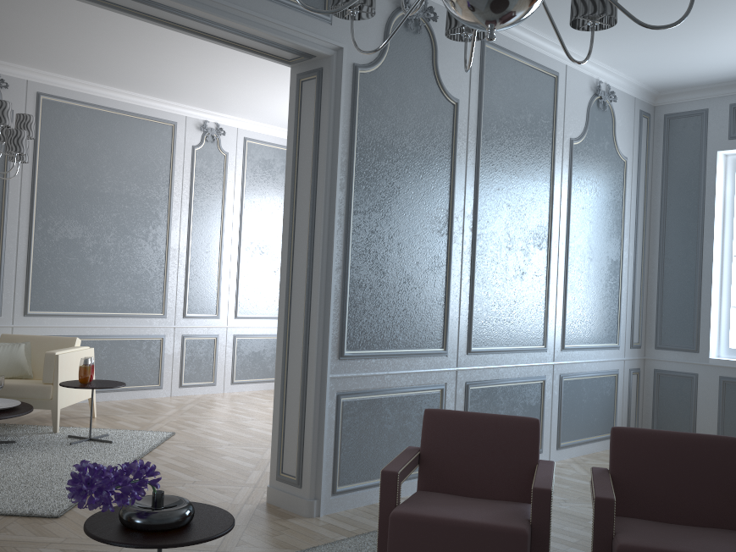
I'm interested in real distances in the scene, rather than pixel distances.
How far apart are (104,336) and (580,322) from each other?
4.04 meters

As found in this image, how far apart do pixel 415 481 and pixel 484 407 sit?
68 cm

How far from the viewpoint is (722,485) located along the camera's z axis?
2.59 m

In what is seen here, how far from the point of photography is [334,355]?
142 inches

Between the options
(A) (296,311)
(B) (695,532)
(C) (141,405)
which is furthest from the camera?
(C) (141,405)

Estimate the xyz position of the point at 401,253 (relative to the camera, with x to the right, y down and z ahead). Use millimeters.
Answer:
(177, -117, 3926)

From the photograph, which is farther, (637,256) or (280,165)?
(280,165)

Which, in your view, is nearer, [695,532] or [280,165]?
[695,532]

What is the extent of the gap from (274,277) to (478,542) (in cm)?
577

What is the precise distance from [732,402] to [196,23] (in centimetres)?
451

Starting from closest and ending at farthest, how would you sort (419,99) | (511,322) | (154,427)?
(419,99), (511,322), (154,427)

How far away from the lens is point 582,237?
5.22 meters

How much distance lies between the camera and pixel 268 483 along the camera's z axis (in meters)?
4.12

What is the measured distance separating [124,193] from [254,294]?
5.61 feet

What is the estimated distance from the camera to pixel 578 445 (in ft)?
17.2

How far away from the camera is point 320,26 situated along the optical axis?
11.5ft

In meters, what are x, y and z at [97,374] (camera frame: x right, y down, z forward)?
(-2.36, 0.86, 6.56)

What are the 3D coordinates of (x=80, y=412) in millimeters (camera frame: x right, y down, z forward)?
(-2294, 1093, 5996)

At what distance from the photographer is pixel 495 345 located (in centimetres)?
452

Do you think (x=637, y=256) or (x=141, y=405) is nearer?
(x=637, y=256)

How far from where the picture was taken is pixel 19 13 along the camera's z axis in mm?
4790

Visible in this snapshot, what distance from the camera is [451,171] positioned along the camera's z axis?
13.8 feet

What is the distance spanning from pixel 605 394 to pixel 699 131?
6.99ft
